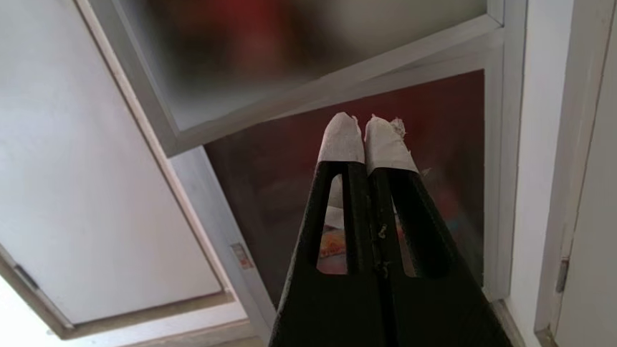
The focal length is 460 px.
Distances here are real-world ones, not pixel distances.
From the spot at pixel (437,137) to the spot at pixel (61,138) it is 86.0 centimetres.
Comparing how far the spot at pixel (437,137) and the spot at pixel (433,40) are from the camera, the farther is the spot at pixel (437,137).
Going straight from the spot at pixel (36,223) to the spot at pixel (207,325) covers 60.6 centimetres.
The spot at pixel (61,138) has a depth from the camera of 110.4 centimetres.
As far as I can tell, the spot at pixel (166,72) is 80.2 centimetres from the camera.
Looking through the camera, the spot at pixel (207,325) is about 154.5 centimetres away.
